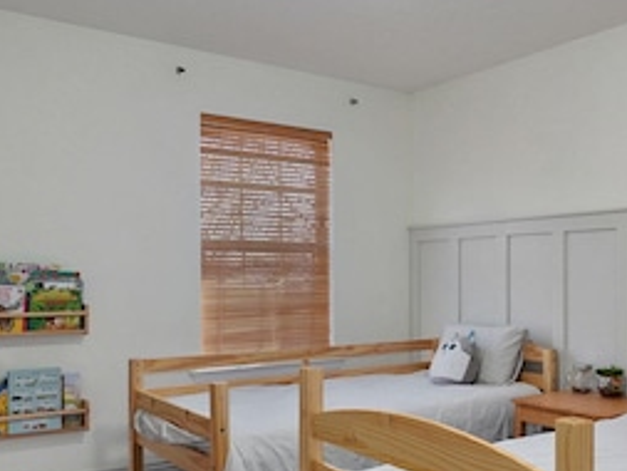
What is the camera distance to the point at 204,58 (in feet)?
13.9

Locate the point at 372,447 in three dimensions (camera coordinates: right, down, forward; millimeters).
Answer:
(167, 568, 1829)

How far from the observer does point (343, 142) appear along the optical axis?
4651 mm

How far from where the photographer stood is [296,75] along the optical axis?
14.8 feet

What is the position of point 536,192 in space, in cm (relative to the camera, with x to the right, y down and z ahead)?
(131, -25, 393)

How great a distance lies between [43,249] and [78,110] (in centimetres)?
74

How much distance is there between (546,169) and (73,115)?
2555 mm

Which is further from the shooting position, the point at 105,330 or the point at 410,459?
the point at 105,330

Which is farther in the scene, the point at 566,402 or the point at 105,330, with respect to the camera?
the point at 105,330

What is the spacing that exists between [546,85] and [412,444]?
2.83 meters

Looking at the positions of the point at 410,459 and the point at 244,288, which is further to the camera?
the point at 244,288

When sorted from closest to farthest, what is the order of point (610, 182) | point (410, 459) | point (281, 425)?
point (410, 459), point (281, 425), point (610, 182)

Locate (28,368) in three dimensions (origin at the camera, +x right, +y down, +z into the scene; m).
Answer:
(-1.37, 0.67, 3.72)

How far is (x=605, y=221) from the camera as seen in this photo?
3450 millimetres

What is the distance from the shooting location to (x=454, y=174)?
4.55m

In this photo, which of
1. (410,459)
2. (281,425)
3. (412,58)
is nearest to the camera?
(410,459)

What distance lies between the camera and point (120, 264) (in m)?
3.96

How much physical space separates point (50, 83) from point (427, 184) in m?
2.32

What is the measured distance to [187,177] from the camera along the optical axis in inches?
164

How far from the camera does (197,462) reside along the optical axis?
9.61ft

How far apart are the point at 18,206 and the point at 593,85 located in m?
3.00

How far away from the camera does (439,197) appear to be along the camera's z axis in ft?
15.3

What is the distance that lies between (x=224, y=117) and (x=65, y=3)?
1.00 meters
